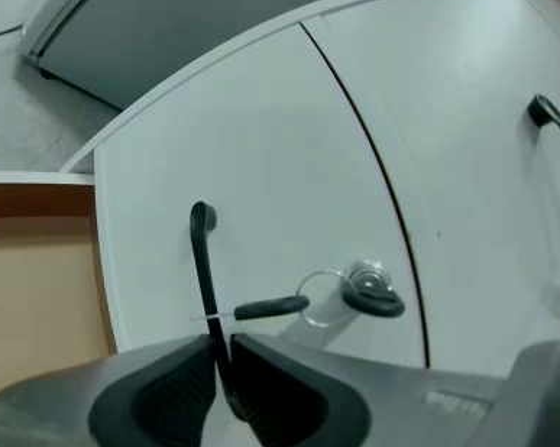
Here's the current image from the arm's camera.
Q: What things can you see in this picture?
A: Cabinet fronts, handles, a lock, keys on a ring, an open drawer, gripper fingers
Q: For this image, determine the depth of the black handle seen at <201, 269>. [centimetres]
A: 10.1 cm.
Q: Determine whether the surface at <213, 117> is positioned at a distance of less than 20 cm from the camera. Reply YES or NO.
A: YES.
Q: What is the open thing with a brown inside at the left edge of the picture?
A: An open drawer
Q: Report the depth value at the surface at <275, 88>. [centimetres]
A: 10.3 cm.
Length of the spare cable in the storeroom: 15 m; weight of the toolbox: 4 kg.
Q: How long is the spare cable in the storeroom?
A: 15 m
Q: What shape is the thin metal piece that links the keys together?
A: It is a round ring.
